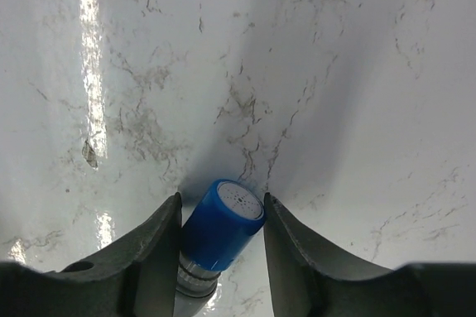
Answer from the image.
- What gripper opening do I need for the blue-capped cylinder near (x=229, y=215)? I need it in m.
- Maybe 0.025 metres.
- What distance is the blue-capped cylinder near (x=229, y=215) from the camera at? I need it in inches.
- It's roughly 4.9 inches from the lens.
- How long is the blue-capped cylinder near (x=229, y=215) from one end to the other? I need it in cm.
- Maybe 3.7 centimetres.
